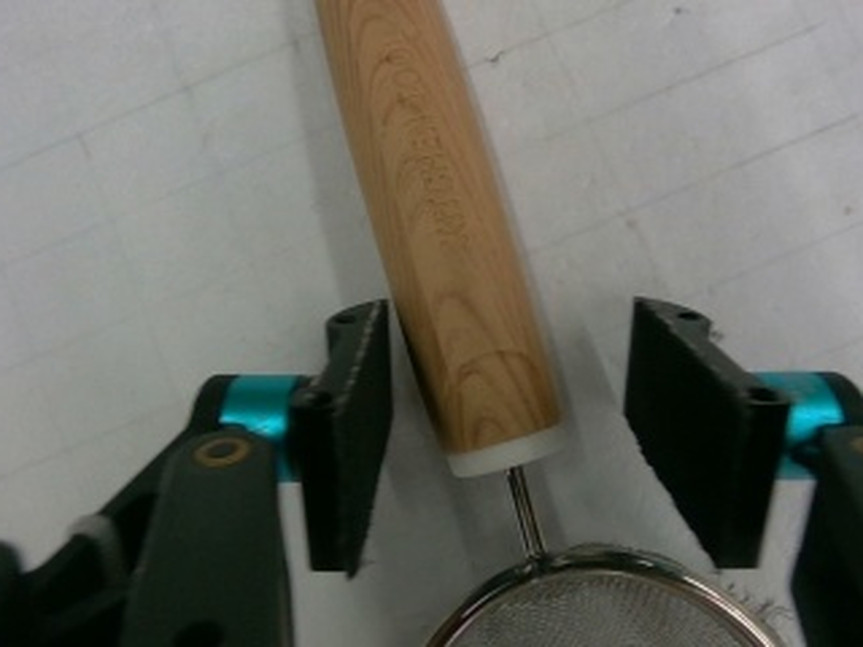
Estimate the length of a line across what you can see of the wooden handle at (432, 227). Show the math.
Real span: about 2.2 cm
Endpoints: (377, 243), (502, 207)
Span in pixels = sqrt((502 - 377)^2 + (243 - 207)^2) = 130 px
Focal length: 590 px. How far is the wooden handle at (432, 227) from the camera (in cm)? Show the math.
Depth = focal length * real span / span in pixels = 590 * 2.2 / 130 = 10.0 cm
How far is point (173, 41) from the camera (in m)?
0.117
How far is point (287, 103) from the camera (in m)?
0.115
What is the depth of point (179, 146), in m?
0.115
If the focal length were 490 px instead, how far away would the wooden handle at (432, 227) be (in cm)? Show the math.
Depth = focal length * real span / span in pixels = 490 * 2.2 / 130 = 8.3 cm
